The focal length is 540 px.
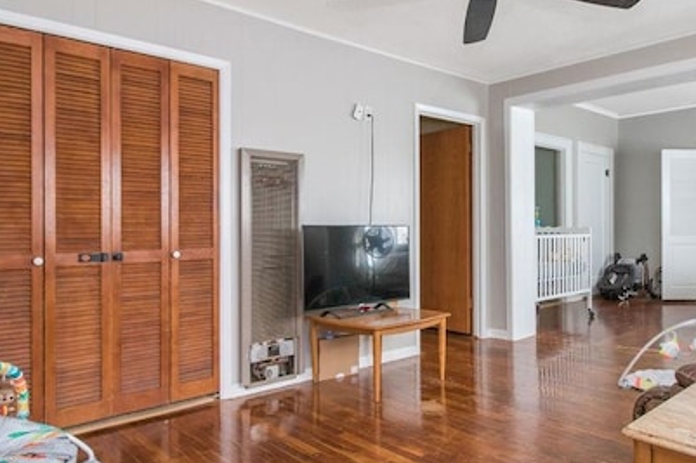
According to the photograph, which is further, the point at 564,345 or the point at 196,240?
the point at 564,345

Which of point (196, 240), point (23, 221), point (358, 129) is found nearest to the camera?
point (23, 221)

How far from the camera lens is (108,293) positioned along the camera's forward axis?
10.5 ft

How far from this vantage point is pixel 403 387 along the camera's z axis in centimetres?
369

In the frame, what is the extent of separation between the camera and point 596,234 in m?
7.43

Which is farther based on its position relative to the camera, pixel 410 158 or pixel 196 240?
pixel 410 158

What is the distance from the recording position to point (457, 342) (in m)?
4.99

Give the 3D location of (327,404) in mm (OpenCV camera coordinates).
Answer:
(-113, 1089, 3395)

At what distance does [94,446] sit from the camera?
2.90m

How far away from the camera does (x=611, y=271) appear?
7.20 m

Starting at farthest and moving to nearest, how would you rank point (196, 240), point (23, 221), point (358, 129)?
point (358, 129) > point (196, 240) > point (23, 221)

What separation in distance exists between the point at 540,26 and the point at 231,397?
3300mm

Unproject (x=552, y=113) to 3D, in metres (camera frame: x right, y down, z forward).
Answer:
(2.68, -1.54, 6.73)

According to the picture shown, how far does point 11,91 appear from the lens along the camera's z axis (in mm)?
2986

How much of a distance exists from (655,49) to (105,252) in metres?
4.03

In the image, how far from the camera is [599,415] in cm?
291

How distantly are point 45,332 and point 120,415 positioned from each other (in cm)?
64

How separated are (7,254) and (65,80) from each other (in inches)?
37.3

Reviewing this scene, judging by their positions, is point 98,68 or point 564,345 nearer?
point 98,68

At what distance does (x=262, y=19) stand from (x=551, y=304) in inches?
205

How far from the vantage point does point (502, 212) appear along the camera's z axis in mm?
5018

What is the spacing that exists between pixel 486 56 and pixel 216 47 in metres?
2.18

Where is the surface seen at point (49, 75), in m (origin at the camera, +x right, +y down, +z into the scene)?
(-1.52, -0.81, 3.07)
